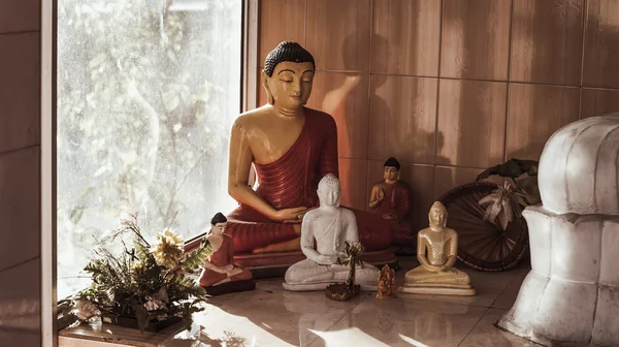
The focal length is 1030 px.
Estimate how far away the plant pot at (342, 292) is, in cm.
578.1
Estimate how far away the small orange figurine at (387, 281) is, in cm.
580.9
